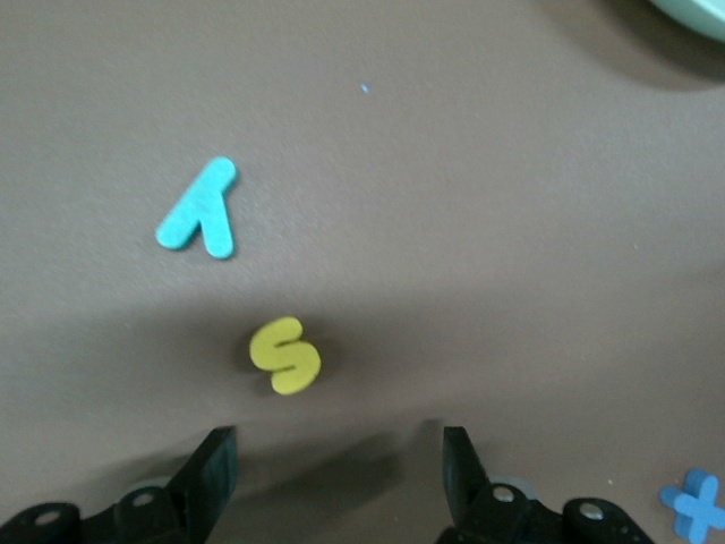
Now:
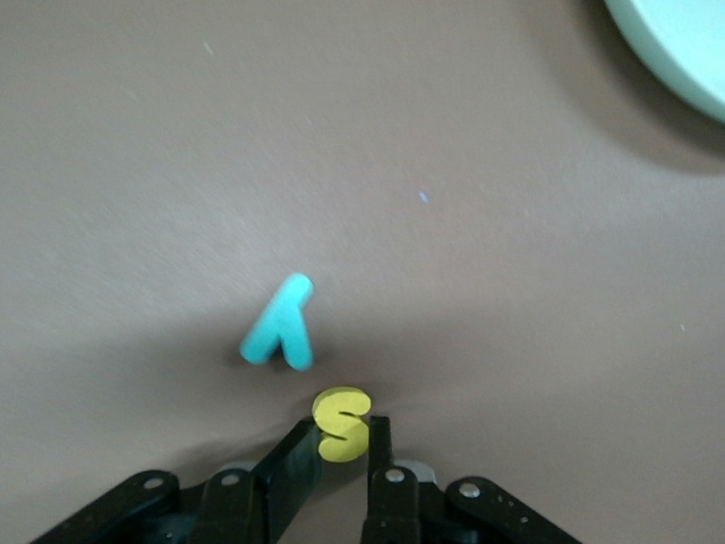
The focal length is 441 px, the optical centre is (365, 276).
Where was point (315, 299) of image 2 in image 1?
[240, 186]
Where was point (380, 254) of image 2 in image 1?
[313, 146]
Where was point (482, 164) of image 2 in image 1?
[430, 61]
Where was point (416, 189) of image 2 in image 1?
[357, 81]
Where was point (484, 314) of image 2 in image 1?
[423, 219]
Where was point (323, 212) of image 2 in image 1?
[253, 96]
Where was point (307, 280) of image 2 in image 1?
[232, 166]
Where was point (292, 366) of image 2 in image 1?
[212, 255]
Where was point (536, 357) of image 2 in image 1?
[477, 269]
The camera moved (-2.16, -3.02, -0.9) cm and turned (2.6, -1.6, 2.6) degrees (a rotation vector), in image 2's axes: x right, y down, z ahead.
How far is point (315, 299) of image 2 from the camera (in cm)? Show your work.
Same point in image 1: (240, 186)
Lens distortion: small
With the camera's turn undone = (240, 186) rotated by (-2.6, 1.6, -2.6) degrees = (251, 213)
Parallax in y = 213 − 299 = -86 px
Pixels from centre = 213 − 276 = -63 px
Depth = (focal length × move down − pixels from centre × move ahead) / parallax = (441 × (-3.02) − (-63) × (-0.9)) / (-86) = (-1331.82 − 56.7) / (-86) = -1388.52 / (-86) = 16.1 cm
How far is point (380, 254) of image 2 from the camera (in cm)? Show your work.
Same point in image 1: (313, 146)
Lens distortion: small
With the camera's turn undone = (313, 146) rotated by (-2.6, 1.6, -2.6) degrees = (321, 170)
Parallax in y = 170 − 254 = -84 px
Pixels from centre = 170 − 276 = -106 px
Depth = (focal length × move down − pixels from centre × move ahead) / parallax = (441 × (-3.02) − (-106) × (-0.9)) / (-84) = (-1331.82 − 95.4) / (-84) = -1427.22 / (-84) = 17.0 cm
